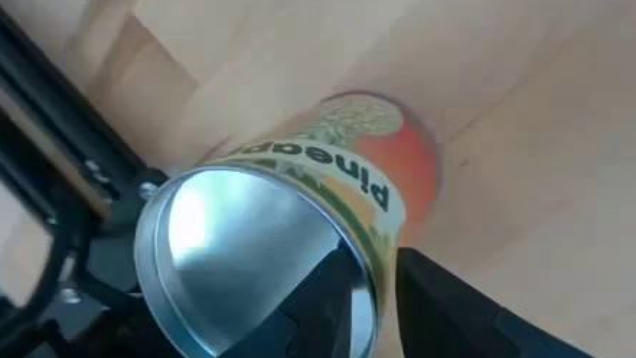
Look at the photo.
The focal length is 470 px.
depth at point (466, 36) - 6.7 inches
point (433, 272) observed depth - 3.5 inches
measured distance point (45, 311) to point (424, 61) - 7.7 inches
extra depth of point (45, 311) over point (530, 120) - 1.5 inches
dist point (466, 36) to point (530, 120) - 1.5 inches
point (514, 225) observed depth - 7.4 inches
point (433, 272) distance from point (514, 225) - 4.4 inches
